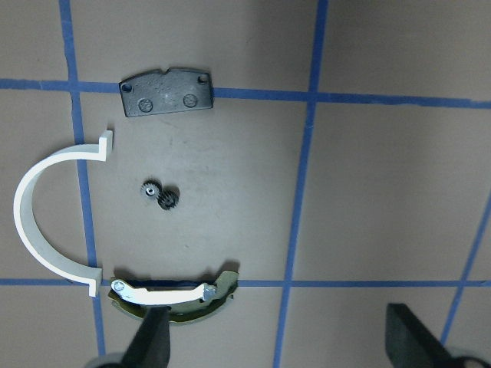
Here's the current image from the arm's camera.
how far forward along the approach axis is the small gear at (150, 189) relative to the finger tips
A) 35 cm B) 51 cm C) 74 cm D) 24 cm
D

Would the jaws have to travel up or down in the wrist-cam image to be aimed directly at the small gear at (150, 189)?
A) up B) down
A

Which direction, left or right, aligns the end effector with the small gear at (150, 189)?
A) right B) left
B

